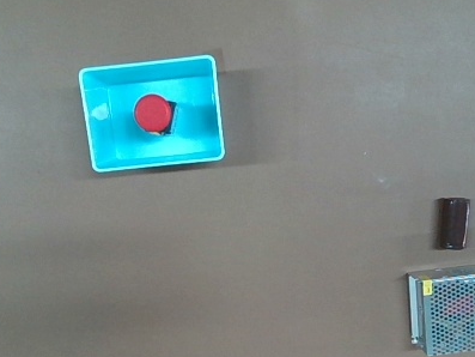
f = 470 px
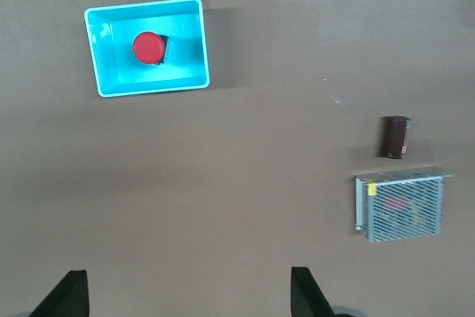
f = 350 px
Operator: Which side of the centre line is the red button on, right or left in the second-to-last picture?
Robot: left
